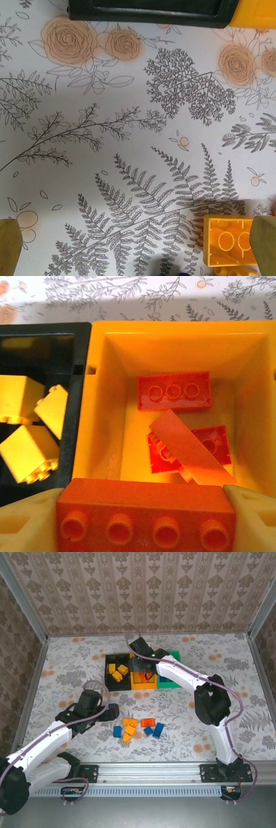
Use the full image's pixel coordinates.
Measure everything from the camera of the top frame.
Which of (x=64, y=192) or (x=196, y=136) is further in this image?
(x=196, y=136)

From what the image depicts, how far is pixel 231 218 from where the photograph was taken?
0.572 ft

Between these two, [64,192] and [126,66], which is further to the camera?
[126,66]

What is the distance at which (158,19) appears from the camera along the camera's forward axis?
0.170 meters

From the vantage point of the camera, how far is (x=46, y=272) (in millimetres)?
152

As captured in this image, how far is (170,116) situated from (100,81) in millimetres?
60

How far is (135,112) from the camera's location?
186 mm

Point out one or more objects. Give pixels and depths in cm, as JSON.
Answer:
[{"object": "yellow-orange brick", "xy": [228, 243], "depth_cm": 17.1}]

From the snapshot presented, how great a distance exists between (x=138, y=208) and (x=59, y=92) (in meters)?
0.101

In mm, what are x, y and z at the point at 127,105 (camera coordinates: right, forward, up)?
(-8, 185, 25)

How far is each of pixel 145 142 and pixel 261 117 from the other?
0.115m

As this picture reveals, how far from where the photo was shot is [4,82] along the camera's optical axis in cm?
16.1

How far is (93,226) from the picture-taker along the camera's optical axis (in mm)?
165

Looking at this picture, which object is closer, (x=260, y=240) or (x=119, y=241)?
(x=260, y=240)

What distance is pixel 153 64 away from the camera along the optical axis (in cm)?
19.7

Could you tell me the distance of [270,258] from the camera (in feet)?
0.270

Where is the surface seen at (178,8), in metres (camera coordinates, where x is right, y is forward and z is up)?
(0.028, 0.170, 0.090)

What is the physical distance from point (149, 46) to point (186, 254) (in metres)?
0.165
